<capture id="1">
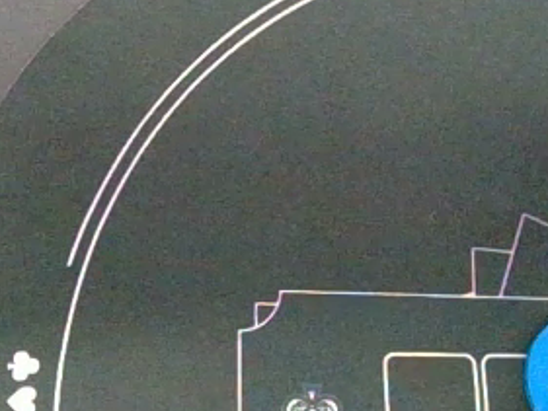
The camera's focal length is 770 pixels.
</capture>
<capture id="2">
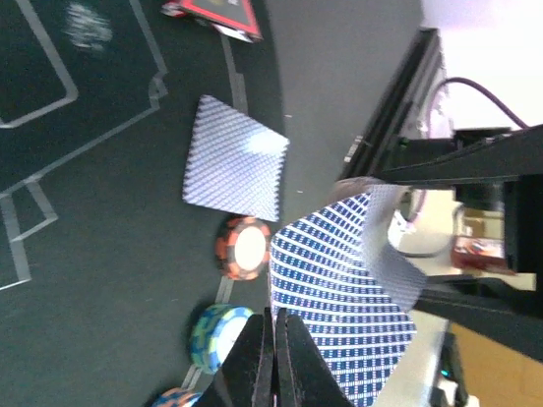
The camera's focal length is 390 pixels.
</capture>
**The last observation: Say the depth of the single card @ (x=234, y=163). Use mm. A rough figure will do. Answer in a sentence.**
The estimated depth of the single card @ (x=234, y=163) from the camera is 240 mm.

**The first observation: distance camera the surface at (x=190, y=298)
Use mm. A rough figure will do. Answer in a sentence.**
Looking through the camera, the surface at (x=190, y=298) is about 252 mm away.

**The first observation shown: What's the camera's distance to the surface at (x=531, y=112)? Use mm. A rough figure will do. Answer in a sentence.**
The picture puts the surface at (x=531, y=112) at a depth of 302 mm.

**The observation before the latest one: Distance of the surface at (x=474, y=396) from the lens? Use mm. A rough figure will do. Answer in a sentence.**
In camera coordinates, the surface at (x=474, y=396) has a depth of 259 mm.

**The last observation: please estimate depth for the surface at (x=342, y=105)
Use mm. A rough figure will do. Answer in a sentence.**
The distance from the camera to the surface at (x=342, y=105) is 368 mm.

